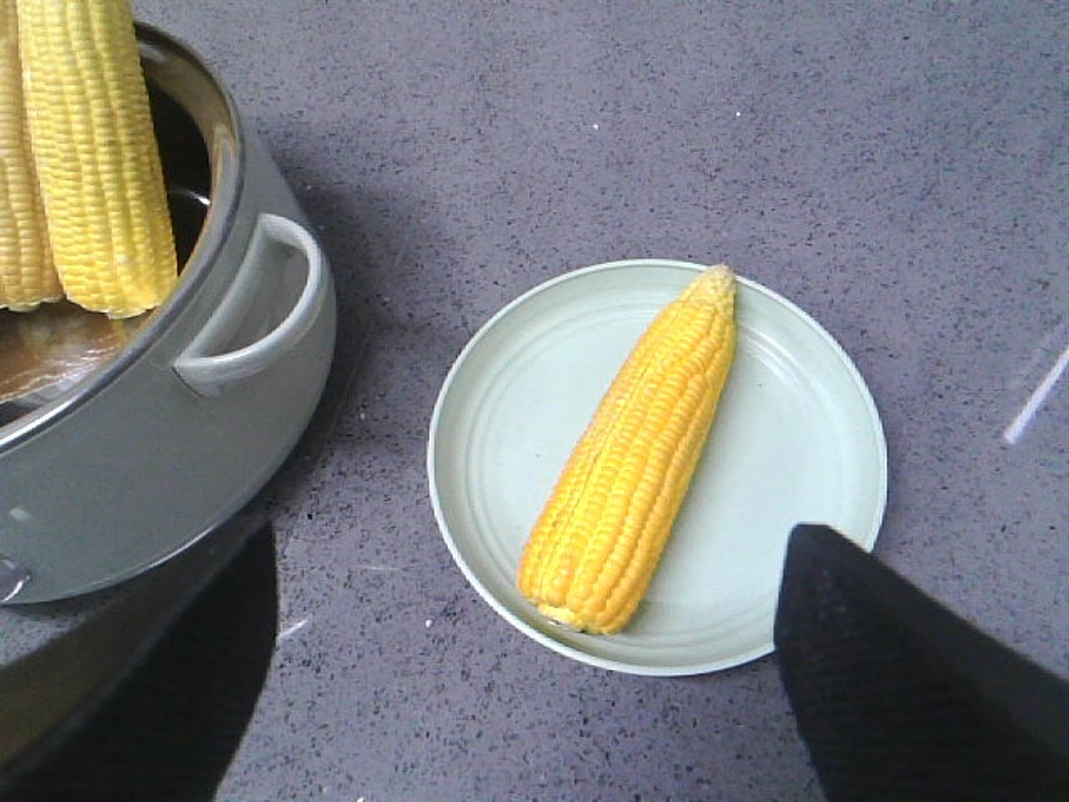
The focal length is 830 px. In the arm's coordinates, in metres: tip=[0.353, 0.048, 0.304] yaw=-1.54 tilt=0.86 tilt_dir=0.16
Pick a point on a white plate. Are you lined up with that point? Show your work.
White plate: pixel (795, 450)
Where the gripper would land if lowered straight down: (607, 732)
Offset right in the image: about 0.089 m
Offset up in the image: about 0.115 m
Image right, in the arm's axes = (cos(yaw), sin(yaw)) = (cos(-1.54), sin(-1.54)) = (0.031, -1.000)
Image up, in the arm's axes = (-sin(yaw), cos(yaw)) = (1.000, 0.031)
Move = offset right * image right + offset up * image up = 0.089 * (0.031, -1.000) + 0.115 * (1.000, 0.031) = (0.118, -0.085) m
New position = tip + move = (0.353, 0.048) + (0.118, -0.085) = (0.471, -0.037) m
Length of the move = sqrt(0.118^2 + (-0.085)^2) = 0.145 m
Lined up (within 0.02 m)? 0.145 >= 0.02, so no
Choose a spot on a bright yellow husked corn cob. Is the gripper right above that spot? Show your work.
Bright yellow husked corn cob: pixel (603, 527)
Where the gripper would land if lowered straight down: (607, 732)
Offset right in the image: about 0.003 m
Offset up in the image: about 0.070 m
Image right, in the arm's axes = (cos(yaw), sin(yaw)) = (cos(-1.54), sin(-1.54)) = (0.031, -1.000)
Image up, in the arm's axes = (-sin(yaw), cos(yaw)) = (1.000, 0.031)
Move = offset right * image right + offset up * image up = 0.003 * (0.031, -1.000) + 0.070 * (1.000, 0.031) = (0.070, -0.001) m
New position = tip + move = (0.353, 0.048) + (0.070, -0.001) = (0.423, 0.047) m
Length of the move = sqrt(0.070^2 + (-0.001)^2) = 0.070 m
Lined up (within 0.02 m)? 0.070 >= 0.02, so no
